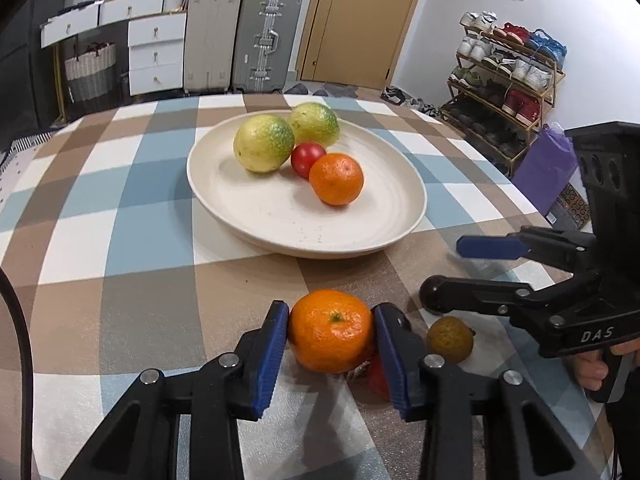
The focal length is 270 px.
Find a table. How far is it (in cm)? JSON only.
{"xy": [132, 244], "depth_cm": 17.1}
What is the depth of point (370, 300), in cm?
19.3
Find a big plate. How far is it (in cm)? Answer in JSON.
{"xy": [383, 231], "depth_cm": 23.5}
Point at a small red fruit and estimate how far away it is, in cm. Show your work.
Position in the image: (307, 159)
Edge pixels: (294, 172), (316, 143)
Apparent size = sqrt((316 - 294)**2 + (172 - 143)**2) = 36 px
True size ~ 3.5 cm
Distance = focal length * true size / apparent size = 270 * 3.5 / 36 = 26.2 cm
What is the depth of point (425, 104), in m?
2.169
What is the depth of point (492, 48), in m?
1.264
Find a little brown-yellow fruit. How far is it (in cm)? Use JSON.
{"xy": [450, 340], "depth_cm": 14.8}
